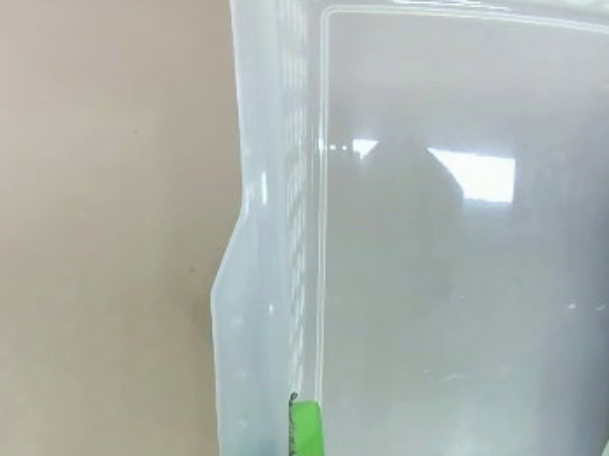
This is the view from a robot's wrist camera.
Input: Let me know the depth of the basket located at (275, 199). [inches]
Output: ~4.6 inches
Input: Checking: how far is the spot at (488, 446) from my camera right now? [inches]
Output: ~8.8 inches
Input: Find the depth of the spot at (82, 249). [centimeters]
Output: ~23.0 centimeters
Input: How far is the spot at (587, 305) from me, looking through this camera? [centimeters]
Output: ~20.8 centimeters
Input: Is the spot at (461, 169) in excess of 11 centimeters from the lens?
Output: yes
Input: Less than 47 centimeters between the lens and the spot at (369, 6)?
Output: yes
